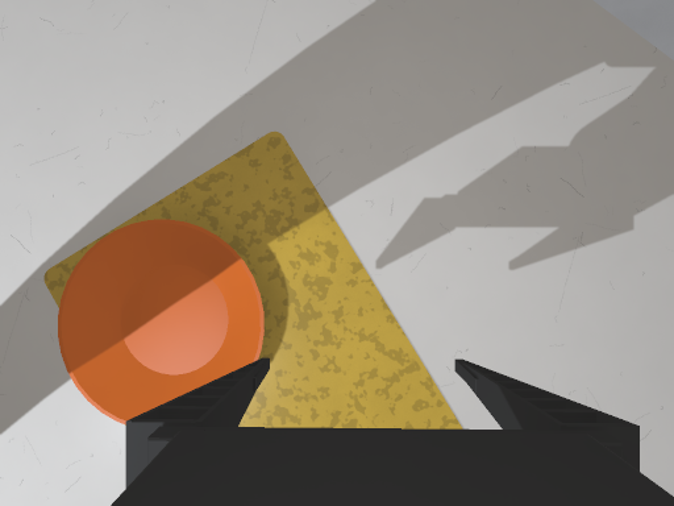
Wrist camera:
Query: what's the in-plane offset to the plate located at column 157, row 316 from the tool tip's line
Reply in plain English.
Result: 0.165 m left and 0.004 m up, then it's aligned.
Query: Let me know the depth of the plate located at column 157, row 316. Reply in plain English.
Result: That's 0.247 m.
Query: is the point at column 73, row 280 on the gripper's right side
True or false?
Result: False
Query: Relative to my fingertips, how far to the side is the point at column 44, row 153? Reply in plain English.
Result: About 0.272 m left, I think.
